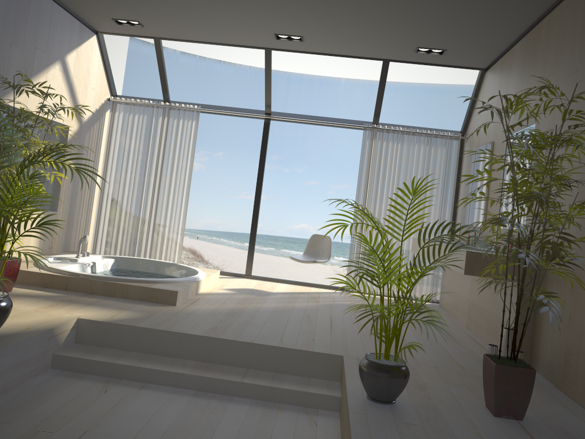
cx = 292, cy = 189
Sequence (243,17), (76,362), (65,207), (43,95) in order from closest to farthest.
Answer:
1. (76,362)
2. (43,95)
3. (243,17)
4. (65,207)

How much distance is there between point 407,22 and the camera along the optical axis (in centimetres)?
463

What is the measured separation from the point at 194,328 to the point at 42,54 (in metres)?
3.27

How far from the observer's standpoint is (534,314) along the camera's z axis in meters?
3.64

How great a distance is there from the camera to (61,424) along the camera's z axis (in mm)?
2468

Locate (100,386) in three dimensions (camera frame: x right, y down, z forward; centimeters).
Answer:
(-114, 117, 300)

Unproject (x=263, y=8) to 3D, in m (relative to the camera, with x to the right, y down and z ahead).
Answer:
(-0.27, -1.69, 4.72)

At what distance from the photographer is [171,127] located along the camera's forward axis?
21.3 ft

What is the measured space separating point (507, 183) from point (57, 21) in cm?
469

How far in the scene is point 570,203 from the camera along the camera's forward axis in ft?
10.9

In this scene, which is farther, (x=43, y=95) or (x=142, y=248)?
(x=142, y=248)

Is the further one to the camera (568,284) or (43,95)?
(43,95)

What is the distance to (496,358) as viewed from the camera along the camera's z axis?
8.66 feet

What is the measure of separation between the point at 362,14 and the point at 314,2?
0.46 metres

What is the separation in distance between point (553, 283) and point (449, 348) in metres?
0.95

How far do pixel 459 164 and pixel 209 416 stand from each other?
15.1ft

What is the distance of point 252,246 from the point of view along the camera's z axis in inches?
253

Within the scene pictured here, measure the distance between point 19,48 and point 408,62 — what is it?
157 inches

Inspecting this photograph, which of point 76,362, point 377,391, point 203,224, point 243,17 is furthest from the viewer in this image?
point 203,224

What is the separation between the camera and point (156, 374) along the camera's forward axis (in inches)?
124

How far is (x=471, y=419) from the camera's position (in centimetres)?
248

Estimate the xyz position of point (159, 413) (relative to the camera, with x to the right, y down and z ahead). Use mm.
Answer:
(-721, 1212, 2732)

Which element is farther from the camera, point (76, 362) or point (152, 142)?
point (152, 142)
